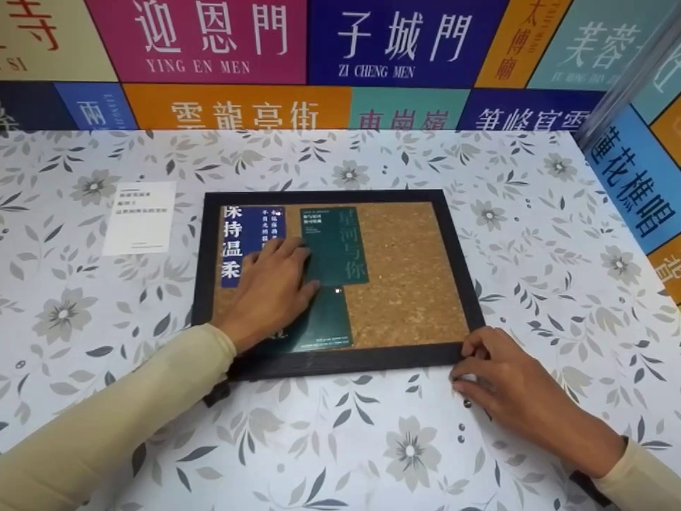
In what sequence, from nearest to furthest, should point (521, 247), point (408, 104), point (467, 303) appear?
point (467, 303) → point (521, 247) → point (408, 104)

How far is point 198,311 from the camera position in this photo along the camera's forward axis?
491mm

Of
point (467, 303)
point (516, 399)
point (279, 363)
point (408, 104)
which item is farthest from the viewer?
point (408, 104)

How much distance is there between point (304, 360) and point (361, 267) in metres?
0.159

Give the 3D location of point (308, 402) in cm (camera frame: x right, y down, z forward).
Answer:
(-3.9, 18.0, 45.5)

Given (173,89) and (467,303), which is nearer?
(467,303)

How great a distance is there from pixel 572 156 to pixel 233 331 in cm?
73.2

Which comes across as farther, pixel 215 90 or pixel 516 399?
pixel 215 90

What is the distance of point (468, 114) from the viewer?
73.4 cm

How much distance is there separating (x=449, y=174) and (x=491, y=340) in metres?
0.347

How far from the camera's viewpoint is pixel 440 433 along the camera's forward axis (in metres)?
0.450

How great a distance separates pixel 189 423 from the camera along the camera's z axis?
42.8cm

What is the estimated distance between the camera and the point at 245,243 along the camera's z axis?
0.552 m

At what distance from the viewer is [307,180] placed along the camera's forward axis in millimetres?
649

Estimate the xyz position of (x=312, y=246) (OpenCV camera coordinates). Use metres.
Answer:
(-0.041, -0.013, 0.561)

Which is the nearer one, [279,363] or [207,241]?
[279,363]

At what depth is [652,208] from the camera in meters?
0.671

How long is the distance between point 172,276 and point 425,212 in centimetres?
39.9

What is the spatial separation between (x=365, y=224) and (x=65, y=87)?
1.730 ft

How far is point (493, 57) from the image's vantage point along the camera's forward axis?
64.5 cm

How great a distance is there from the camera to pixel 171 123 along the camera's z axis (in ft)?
2.212

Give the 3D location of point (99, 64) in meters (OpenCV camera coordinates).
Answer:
(-0.369, -0.293, 0.580)

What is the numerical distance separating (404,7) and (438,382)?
543mm
